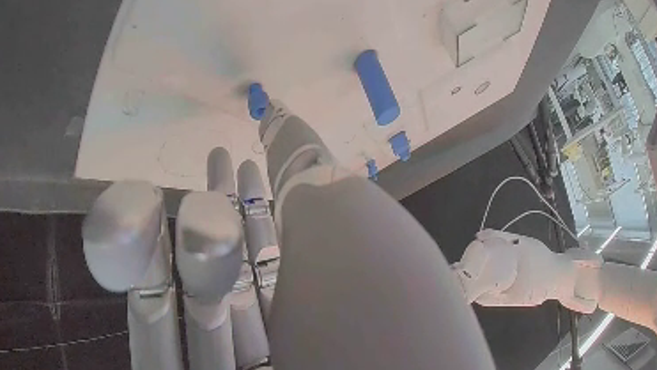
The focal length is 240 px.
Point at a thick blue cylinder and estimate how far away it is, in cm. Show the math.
Pixel: (379, 94)
Edges: (363, 52), (391, 122)
Size in the image = sqrt((391 - 363)^2 + (122 - 52)^2) = 75 px
Physical size ≈ 4.2 cm
Depth = focal length * physical size / size in the image = 240 * 4.2 / 75 = 13.4 cm
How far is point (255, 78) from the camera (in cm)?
14.1
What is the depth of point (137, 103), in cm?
11.7
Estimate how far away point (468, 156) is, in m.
0.595
